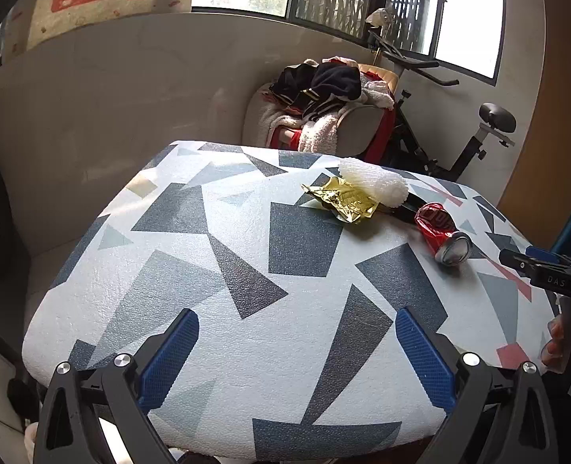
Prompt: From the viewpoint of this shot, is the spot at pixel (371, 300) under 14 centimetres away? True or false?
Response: false

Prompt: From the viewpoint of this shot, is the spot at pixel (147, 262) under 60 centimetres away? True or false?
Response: true

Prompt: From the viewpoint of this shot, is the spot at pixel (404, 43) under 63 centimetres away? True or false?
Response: false

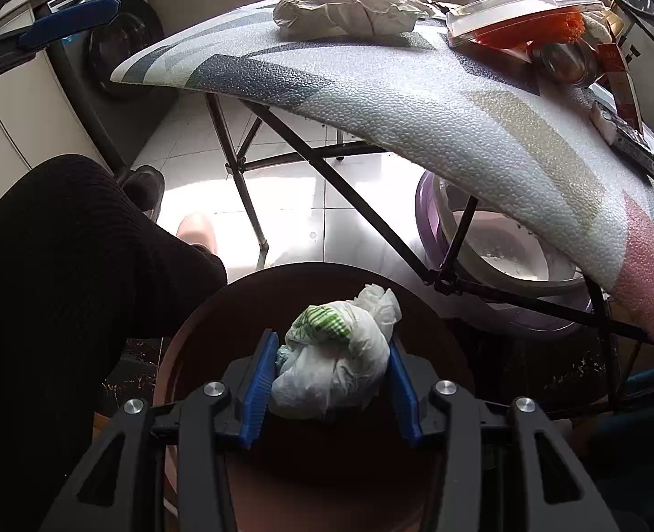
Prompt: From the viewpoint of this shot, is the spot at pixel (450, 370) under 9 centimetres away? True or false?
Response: false

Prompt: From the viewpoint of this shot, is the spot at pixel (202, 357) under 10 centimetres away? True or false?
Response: false

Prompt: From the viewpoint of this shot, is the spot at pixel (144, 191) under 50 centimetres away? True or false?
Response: false

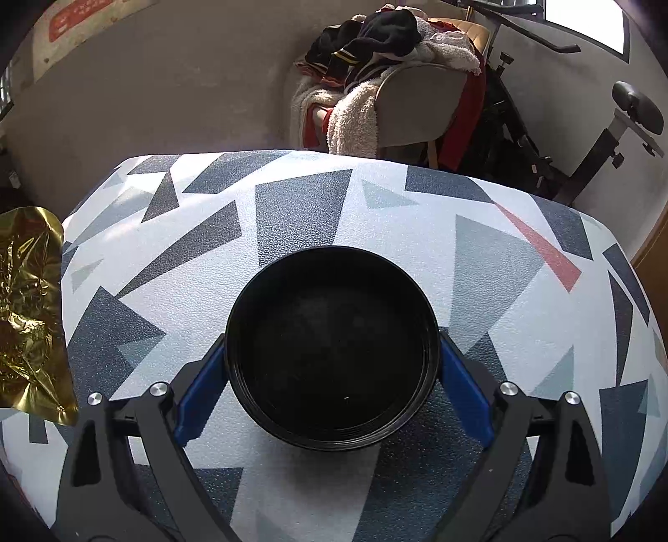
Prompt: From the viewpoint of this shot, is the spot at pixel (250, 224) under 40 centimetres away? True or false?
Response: true

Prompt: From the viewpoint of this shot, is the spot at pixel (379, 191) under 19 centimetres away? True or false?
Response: false

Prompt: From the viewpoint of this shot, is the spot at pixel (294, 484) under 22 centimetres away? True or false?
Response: true

